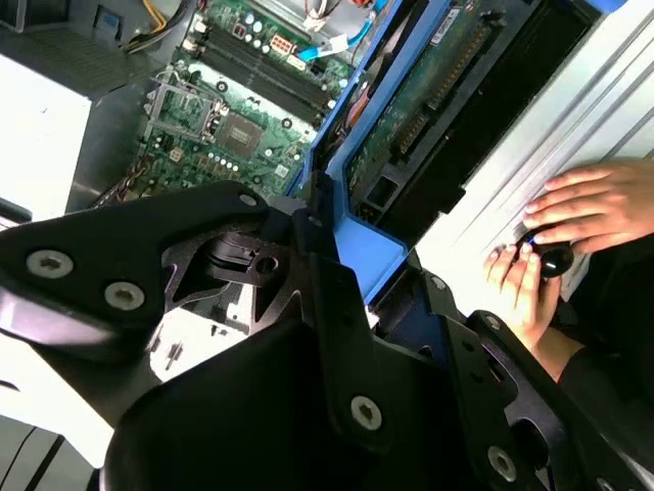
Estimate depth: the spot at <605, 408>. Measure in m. Maybe 0.598 meters.
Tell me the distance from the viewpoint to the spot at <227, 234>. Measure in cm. The depth is 10.2 centimeters.
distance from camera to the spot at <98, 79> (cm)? Around 31.4 centimeters.
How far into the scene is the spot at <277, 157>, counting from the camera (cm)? Estimated at 45.1 centimeters.
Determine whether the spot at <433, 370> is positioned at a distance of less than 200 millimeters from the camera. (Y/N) Y.
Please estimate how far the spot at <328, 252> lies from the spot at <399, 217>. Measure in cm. It's about 3.8 centimeters.
